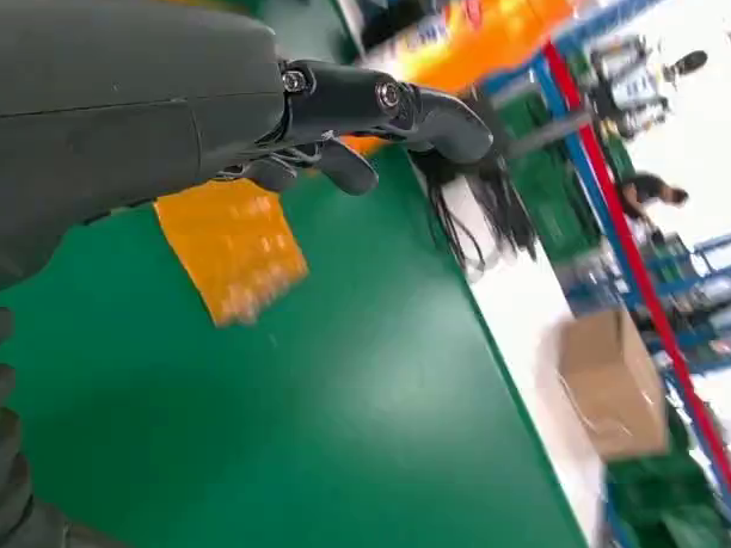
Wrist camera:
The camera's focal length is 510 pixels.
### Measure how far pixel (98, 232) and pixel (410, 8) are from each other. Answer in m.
0.571 m

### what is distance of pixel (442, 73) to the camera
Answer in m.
0.456 m

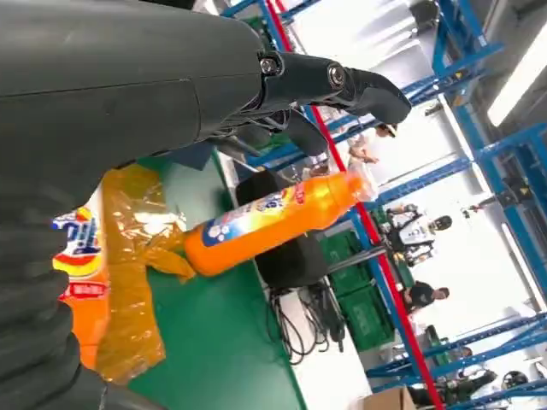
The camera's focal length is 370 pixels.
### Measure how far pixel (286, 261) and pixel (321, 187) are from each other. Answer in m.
0.280 m

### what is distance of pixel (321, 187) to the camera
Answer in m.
0.512 m

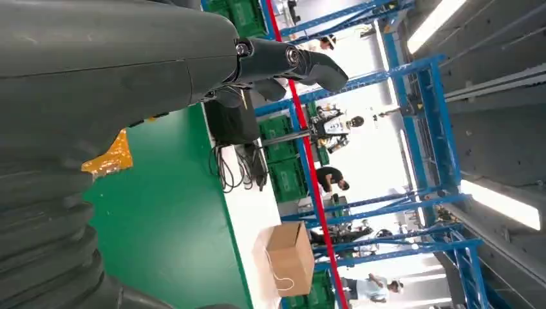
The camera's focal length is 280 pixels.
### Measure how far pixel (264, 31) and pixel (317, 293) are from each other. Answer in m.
2.310 m

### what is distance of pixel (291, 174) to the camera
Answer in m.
2.408 m

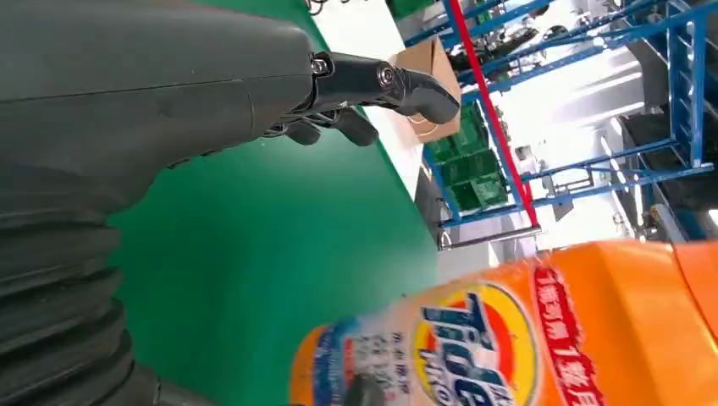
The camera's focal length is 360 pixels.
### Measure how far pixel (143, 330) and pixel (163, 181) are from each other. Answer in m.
0.137 m

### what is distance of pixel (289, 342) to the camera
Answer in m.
0.433 m

